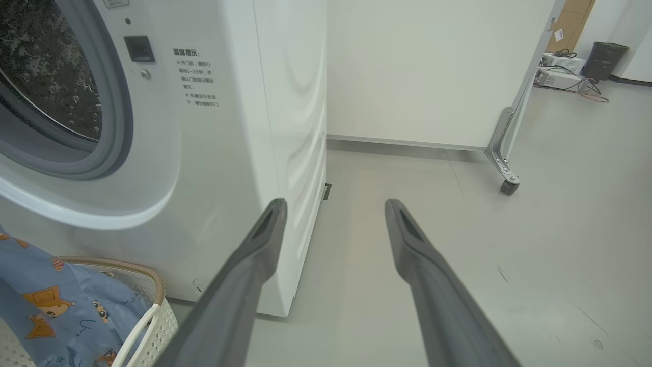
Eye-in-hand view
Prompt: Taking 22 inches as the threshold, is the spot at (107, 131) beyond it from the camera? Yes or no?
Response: no

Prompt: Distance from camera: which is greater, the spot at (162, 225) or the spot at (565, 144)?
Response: the spot at (565, 144)

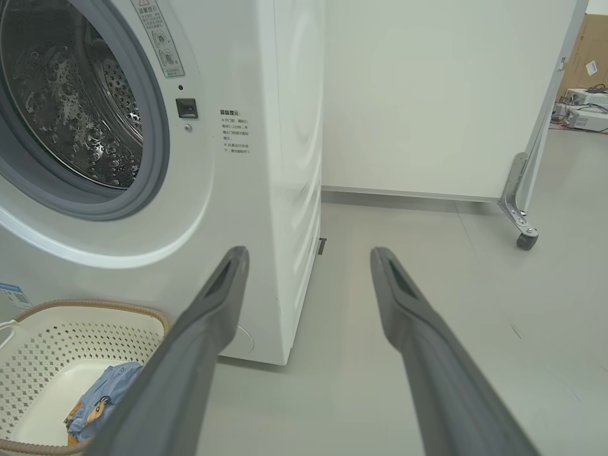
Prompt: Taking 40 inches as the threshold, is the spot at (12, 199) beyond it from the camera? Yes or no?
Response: no

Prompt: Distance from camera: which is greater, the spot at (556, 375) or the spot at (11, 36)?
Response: the spot at (556, 375)

